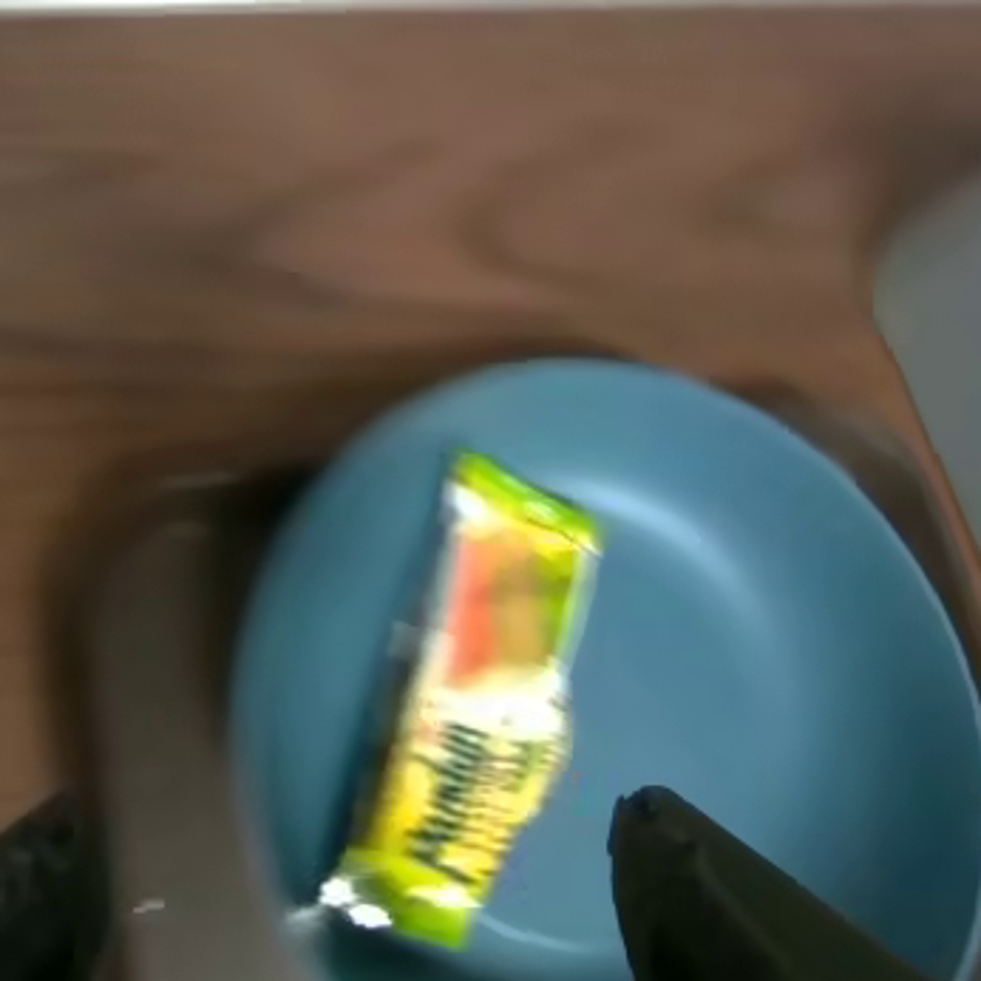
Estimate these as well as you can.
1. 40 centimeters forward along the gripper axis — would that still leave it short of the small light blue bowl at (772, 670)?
no
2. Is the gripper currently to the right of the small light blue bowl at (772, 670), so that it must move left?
no
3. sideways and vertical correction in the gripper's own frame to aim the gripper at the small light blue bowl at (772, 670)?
right by 12.3 centimeters, down by 8.8 centimeters
